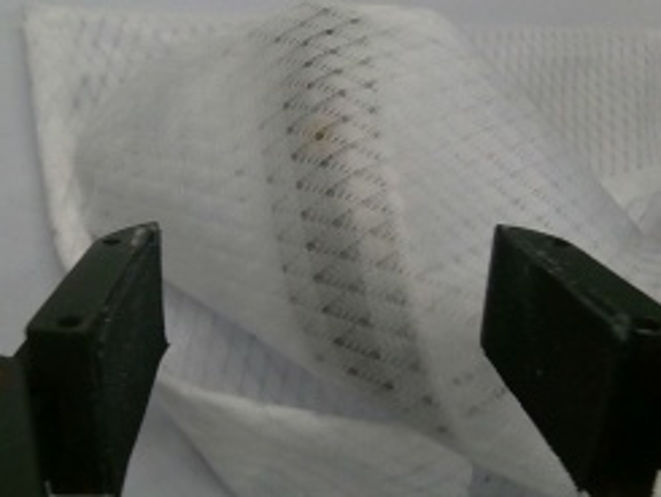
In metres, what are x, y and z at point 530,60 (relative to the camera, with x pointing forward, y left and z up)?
(0.256, -0.083, 0.079)

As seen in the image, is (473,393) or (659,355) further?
(473,393)

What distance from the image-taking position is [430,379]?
0.441ft

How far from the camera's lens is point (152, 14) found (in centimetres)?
19.1

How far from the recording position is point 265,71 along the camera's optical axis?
5.68 inches

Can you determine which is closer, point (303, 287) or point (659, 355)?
point (659, 355)

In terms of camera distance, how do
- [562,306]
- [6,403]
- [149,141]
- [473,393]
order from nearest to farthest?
[6,403], [562,306], [473,393], [149,141]

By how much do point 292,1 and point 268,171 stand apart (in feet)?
0.354

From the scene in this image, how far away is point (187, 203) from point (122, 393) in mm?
74

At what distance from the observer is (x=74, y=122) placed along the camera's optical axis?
0.166m

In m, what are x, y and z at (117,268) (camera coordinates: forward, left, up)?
(0.083, 0.031, -0.003)

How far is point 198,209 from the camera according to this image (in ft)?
0.467

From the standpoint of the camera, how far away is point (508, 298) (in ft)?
0.321

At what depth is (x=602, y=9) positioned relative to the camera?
0.292 metres

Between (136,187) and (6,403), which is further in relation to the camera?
(136,187)

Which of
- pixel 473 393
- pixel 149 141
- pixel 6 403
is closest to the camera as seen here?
pixel 6 403

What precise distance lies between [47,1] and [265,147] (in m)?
0.100

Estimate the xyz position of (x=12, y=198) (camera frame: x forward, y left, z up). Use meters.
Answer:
(0.151, 0.087, 0.014)

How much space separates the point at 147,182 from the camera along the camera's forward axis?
14.5 cm

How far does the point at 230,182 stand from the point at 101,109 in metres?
0.059

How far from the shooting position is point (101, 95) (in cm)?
17.3

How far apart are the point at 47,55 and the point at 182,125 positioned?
0.199ft

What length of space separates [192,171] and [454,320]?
2.81 inches
